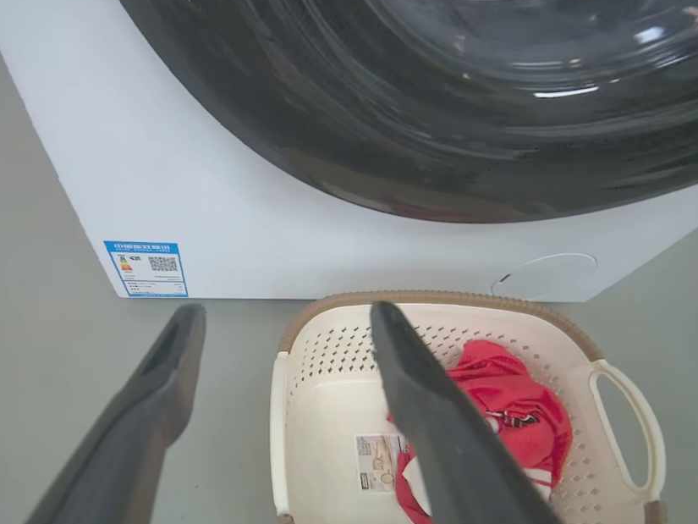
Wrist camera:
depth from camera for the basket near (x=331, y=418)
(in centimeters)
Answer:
44.9 centimeters
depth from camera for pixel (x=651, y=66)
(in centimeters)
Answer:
26.0 centimeters
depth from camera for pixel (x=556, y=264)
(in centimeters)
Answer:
47.4 centimeters
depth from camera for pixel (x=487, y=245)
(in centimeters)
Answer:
42.5 centimeters
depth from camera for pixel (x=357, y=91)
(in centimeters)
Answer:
24.0 centimeters
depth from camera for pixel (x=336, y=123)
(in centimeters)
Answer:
25.0 centimeters
